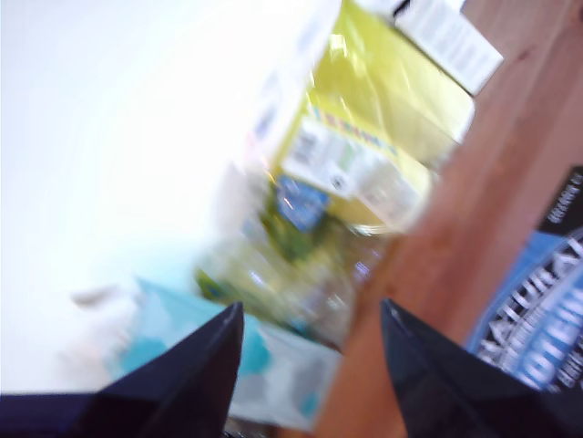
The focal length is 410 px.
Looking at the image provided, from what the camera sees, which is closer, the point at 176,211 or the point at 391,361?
the point at 391,361

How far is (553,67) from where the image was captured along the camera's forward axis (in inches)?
16.80

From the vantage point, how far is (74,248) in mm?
496

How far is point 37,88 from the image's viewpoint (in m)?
0.461

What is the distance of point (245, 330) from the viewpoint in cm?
46.1

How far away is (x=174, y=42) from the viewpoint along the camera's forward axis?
1.614 ft

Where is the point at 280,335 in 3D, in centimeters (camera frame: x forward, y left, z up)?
(47.9, 2.0, -12.9)

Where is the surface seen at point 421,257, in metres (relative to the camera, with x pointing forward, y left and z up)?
(0.484, -0.145, -0.039)

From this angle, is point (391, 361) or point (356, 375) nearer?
point (391, 361)

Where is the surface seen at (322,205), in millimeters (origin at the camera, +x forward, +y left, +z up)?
(431, -26, 19)

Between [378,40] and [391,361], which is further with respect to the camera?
[378,40]

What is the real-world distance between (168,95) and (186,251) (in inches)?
7.61

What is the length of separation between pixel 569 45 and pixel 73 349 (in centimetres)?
66.2

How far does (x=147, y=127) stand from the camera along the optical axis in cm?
49.6

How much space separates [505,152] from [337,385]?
1.109ft

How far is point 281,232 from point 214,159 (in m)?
0.144

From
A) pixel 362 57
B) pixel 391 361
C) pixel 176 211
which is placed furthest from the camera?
pixel 176 211

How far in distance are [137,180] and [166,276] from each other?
0.125 metres

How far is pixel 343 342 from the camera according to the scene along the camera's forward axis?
0.513m

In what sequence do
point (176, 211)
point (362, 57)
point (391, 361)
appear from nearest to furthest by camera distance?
point (391, 361) → point (362, 57) → point (176, 211)

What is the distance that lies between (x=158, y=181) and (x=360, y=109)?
0.849 feet

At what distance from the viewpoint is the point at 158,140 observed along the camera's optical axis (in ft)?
1.651

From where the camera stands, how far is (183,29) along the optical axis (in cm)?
49.3
